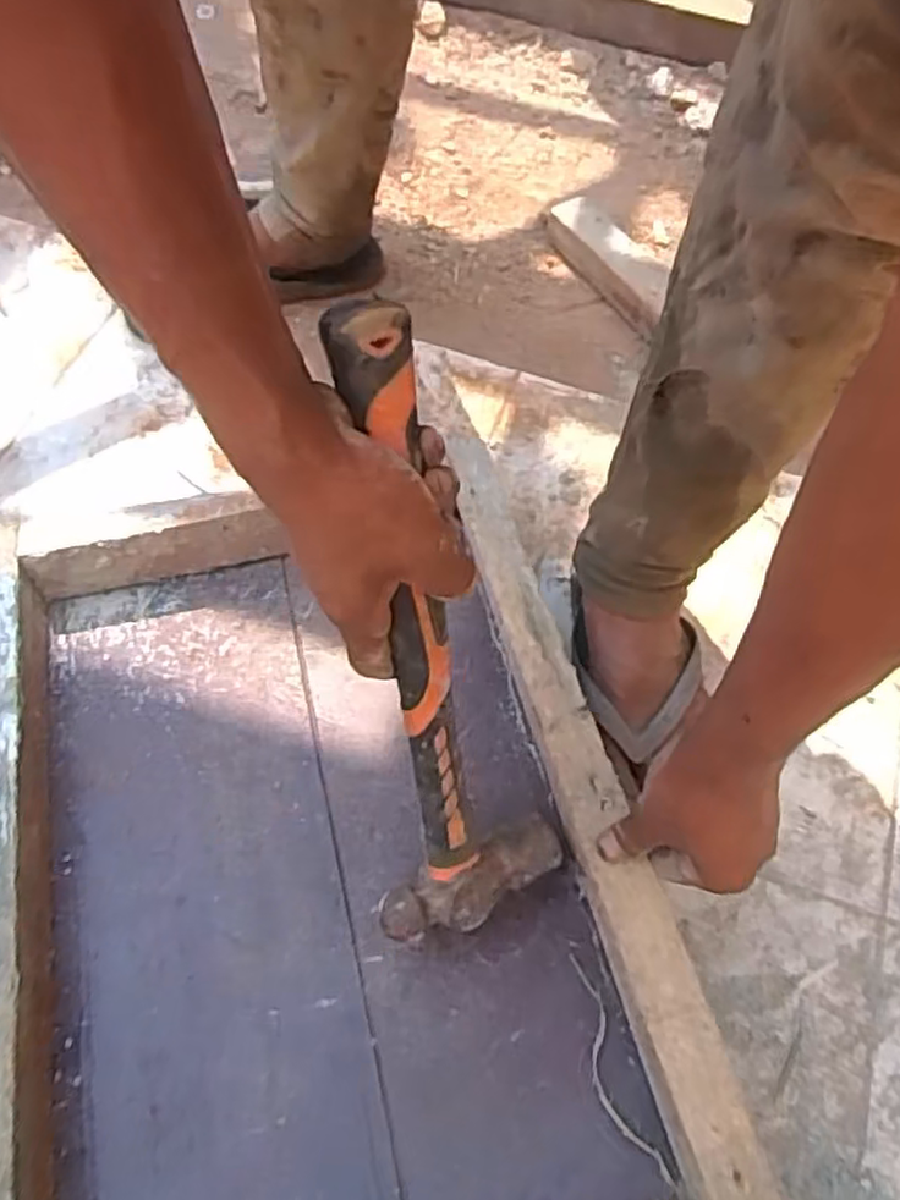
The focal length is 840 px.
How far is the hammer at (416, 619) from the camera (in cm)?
43.8
